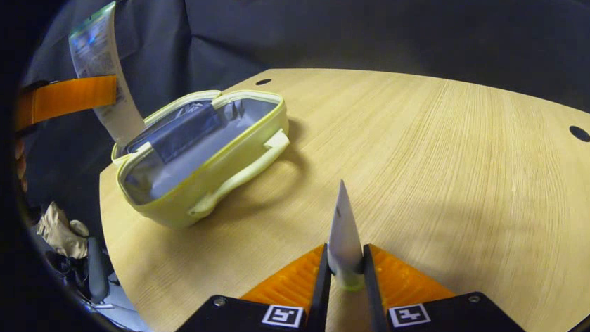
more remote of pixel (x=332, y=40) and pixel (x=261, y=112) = pixel (x=332, y=40)
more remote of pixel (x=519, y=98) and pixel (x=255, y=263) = pixel (x=519, y=98)
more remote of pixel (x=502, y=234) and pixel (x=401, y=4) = pixel (x=401, y=4)
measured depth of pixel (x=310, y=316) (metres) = 0.074
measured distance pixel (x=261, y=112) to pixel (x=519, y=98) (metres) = 0.534
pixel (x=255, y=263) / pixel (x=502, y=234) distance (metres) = 0.262
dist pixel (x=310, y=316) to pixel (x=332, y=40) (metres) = 0.617
